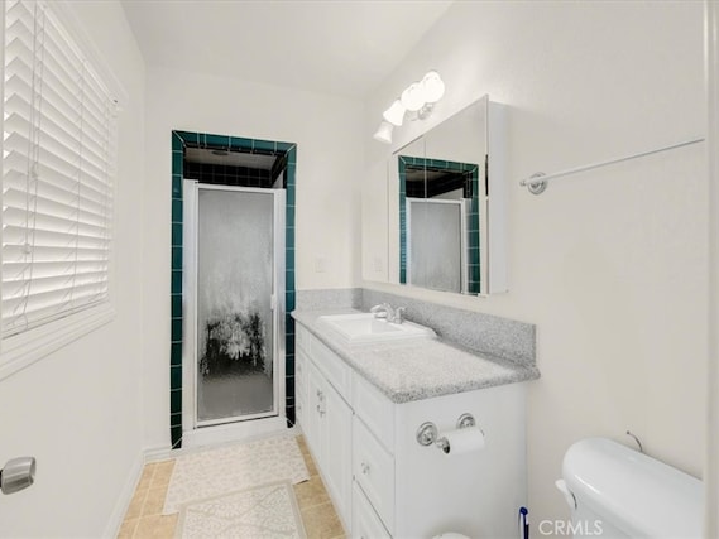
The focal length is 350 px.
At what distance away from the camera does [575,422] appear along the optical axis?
3.73 ft

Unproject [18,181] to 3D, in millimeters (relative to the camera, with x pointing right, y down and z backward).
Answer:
(-904, -234, -906)

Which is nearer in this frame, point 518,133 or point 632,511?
point 632,511

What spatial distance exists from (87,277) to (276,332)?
141 cm

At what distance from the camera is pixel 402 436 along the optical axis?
1.09 metres

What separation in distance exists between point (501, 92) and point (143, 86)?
209 centimetres

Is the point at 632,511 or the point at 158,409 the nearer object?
the point at 632,511

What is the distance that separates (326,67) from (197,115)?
2.99 feet

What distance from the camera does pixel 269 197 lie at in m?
2.64

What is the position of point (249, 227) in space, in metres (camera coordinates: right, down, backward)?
(-0.82, -0.31, -2.59)

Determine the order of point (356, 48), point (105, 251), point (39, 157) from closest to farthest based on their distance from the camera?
point (39, 157), point (105, 251), point (356, 48)

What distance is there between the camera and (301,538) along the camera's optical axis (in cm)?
158

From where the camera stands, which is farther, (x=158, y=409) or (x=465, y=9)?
(x=158, y=409)

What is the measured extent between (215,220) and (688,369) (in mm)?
2543

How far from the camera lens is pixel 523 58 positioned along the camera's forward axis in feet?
4.35

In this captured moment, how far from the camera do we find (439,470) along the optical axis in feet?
3.74

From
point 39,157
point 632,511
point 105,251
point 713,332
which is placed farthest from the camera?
point 105,251

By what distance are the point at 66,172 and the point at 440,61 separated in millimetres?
1728

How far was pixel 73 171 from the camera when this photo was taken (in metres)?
1.22

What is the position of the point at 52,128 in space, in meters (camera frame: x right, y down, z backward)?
(-0.97, -0.45, -1.09)

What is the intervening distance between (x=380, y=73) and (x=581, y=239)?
1820 mm

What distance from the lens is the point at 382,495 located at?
1174 millimetres

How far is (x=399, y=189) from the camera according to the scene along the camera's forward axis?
2071 mm
